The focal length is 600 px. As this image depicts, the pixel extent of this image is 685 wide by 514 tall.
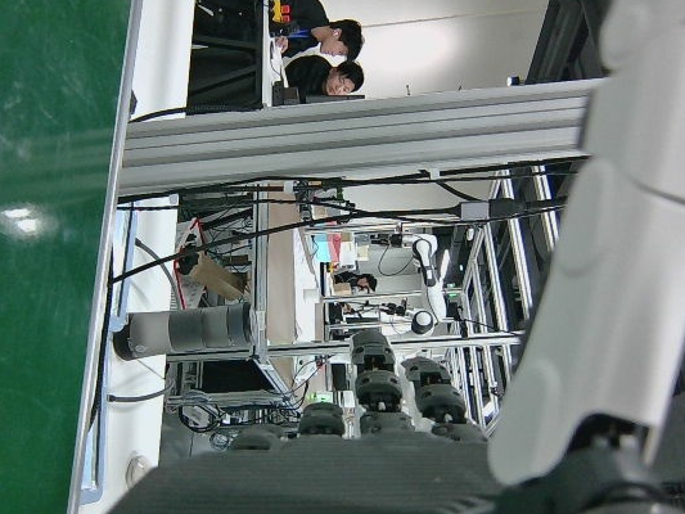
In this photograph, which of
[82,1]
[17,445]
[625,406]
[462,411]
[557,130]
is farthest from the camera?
[557,130]

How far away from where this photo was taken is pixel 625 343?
0.063m

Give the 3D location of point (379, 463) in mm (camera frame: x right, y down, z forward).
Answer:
(5, 30, 85)

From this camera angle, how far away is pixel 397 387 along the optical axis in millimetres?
208

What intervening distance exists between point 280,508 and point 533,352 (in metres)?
0.037

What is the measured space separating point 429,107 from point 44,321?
367 mm

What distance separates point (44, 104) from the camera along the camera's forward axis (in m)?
0.277

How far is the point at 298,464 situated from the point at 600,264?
0.048 meters

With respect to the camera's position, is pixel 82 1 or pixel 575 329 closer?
pixel 575 329

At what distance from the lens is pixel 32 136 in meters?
0.264

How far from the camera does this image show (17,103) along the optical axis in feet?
0.828

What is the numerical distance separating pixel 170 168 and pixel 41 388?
29.2cm

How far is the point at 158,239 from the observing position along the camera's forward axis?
109.0 cm

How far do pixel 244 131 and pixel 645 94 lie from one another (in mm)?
479

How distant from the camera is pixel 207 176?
1.693 ft

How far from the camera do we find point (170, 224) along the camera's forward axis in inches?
45.99

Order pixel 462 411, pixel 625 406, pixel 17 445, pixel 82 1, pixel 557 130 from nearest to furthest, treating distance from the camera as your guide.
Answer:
pixel 625 406
pixel 462 411
pixel 17 445
pixel 82 1
pixel 557 130

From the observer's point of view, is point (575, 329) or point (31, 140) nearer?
point (575, 329)

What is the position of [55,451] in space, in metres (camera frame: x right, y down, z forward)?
(-0.131, 0.089, 0.265)

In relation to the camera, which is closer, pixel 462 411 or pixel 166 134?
pixel 462 411

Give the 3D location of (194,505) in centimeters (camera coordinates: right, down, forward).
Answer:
(-1.9, 3.2, 7.5)

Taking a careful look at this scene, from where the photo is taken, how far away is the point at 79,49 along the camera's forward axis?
0.318m

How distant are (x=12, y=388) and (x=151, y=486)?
0.621 feet
